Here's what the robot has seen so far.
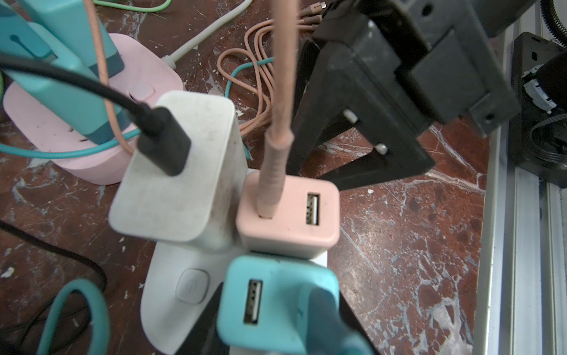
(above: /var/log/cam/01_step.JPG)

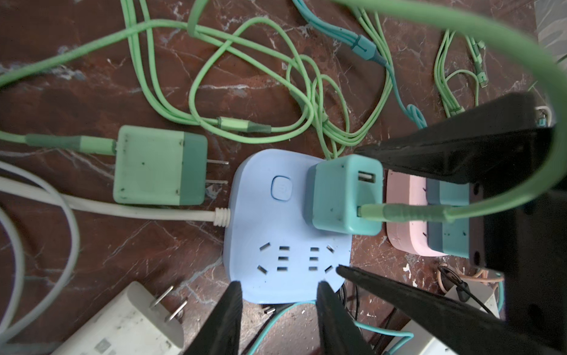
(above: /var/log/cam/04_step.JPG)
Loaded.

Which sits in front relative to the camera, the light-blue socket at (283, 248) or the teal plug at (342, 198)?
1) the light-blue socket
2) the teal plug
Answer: 2
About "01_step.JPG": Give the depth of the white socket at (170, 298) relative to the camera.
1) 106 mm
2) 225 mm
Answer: 1
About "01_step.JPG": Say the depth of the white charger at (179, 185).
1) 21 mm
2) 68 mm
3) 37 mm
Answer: 2
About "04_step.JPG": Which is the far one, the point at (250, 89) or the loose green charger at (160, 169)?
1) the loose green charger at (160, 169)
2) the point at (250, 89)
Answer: 2
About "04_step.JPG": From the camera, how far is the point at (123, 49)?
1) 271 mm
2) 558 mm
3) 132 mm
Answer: 3
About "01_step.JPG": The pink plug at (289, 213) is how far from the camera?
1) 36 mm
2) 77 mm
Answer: 2
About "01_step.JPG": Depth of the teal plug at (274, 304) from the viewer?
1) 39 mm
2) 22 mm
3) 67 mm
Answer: 3
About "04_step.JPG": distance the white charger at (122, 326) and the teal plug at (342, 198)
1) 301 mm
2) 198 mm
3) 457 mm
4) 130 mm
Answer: 4
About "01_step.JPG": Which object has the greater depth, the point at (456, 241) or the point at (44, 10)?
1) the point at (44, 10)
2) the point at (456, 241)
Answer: 2
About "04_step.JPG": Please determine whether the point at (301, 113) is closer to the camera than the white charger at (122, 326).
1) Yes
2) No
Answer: 2
